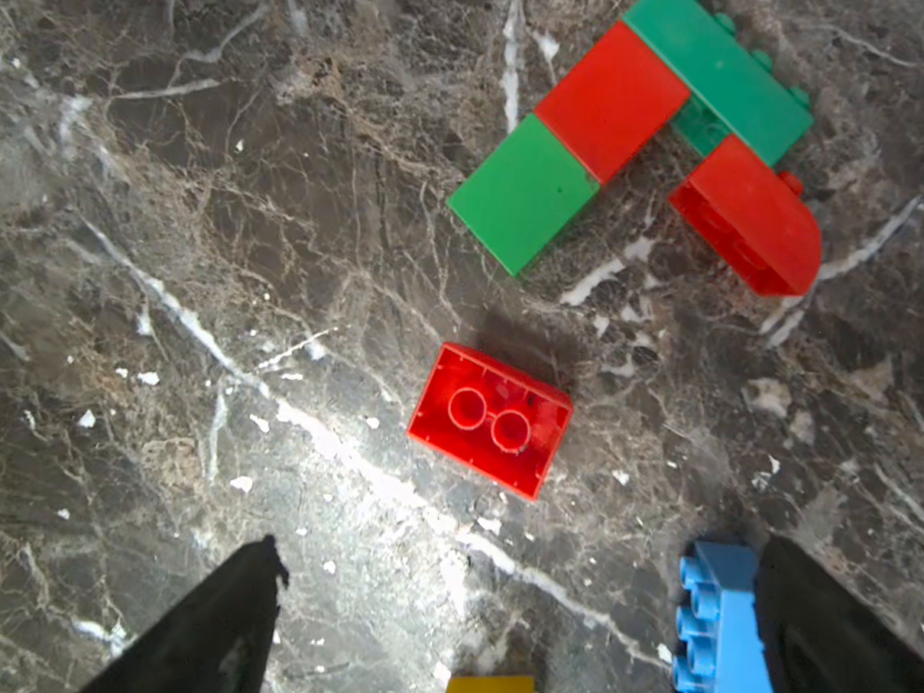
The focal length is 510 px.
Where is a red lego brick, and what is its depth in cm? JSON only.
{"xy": [491, 418], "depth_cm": 17.6}
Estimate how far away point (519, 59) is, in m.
0.195
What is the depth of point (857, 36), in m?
0.184
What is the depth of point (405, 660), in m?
0.193
